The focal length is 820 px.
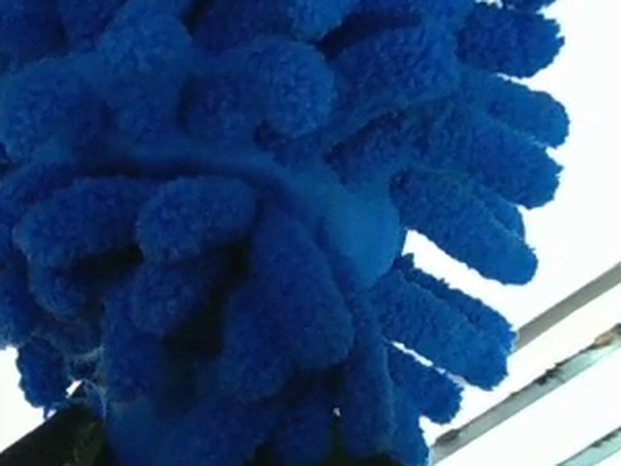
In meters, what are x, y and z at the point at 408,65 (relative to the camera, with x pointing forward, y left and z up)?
(0.099, -0.011, 0.020)

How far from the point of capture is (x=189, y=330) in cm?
10.1

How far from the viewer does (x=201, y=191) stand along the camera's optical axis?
9.5 centimetres

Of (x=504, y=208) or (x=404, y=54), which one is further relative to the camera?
(x=504, y=208)

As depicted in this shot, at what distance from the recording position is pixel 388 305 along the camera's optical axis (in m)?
0.115

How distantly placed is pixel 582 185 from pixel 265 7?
172 mm

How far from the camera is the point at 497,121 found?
0.375ft

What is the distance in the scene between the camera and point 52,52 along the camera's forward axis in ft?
0.334

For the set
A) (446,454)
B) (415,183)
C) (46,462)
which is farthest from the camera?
(446,454)

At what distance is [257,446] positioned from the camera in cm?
10.2

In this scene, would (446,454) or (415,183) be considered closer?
(415,183)

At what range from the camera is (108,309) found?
102 mm

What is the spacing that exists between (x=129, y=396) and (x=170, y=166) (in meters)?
0.029

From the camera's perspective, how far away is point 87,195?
0.096 m

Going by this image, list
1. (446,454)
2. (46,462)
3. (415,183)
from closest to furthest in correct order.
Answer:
(46,462), (415,183), (446,454)

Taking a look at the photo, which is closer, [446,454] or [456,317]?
[456,317]

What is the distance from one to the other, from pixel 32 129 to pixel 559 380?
8.12 inches

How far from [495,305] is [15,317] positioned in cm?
17.4

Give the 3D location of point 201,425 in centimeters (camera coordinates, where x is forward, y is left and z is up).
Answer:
(9.9, 1.4, -2.4)

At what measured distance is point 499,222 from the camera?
0.385 ft

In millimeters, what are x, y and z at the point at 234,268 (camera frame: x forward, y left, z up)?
(101, 10, -4)

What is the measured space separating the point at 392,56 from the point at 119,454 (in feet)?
0.200

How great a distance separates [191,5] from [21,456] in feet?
0.191
